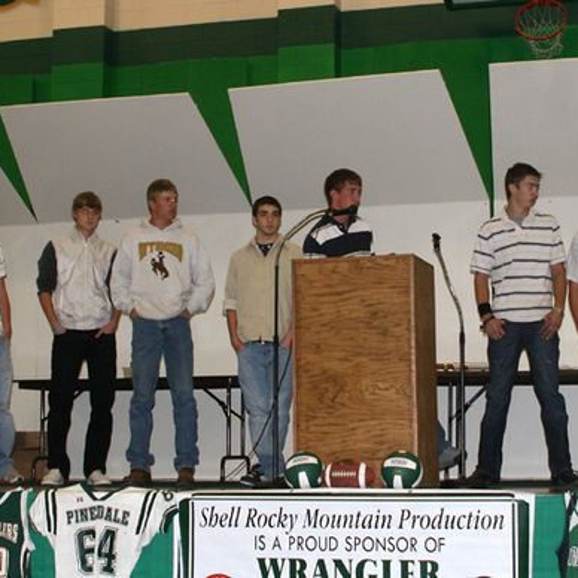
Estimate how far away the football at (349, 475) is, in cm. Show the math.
Opposite edges: (323, 473), (373, 474)
Physical size ≈ 20.6 cm
Size in the image = sqrt((373 - 323)^2 + (474 - 473)^2) = 50 px
Focal length ≈ 1090 px
Distance from the camera = focal length * physical size / size in the image = 1090 * 20.6 / 50 = 449.1 cm
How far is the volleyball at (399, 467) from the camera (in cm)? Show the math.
Opposite edges: (380, 470), (422, 469)
Physical size ≈ 16.9 cm
Size in the image = sqrt((422 - 380)^2 + (470 - 469)^2) = 42 px
Distance from the camera = focal length * physical size / size in the image = 1090 * 16.9 / 42 = 438.6 cm
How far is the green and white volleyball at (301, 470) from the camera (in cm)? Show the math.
Opposite edges: (283, 472), (323, 472)
Physical size ≈ 16.1 cm
Size in the image = 323 - 283 = 40 px
Distance from the camera = focal length * physical size / size in the image = 1090 * 16.1 / 40 = 438.7 cm
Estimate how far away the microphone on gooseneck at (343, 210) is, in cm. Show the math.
Opposite edges: (328, 212), (358, 207)
Physical size ≈ 15.3 cm
Size in the image = sqrt((358 - 328)^2 + (212 - 207)^2) = 30 px
Distance from the camera = focal length * physical size / size in the image = 1090 * 15.3 / 30 = 555.9 cm
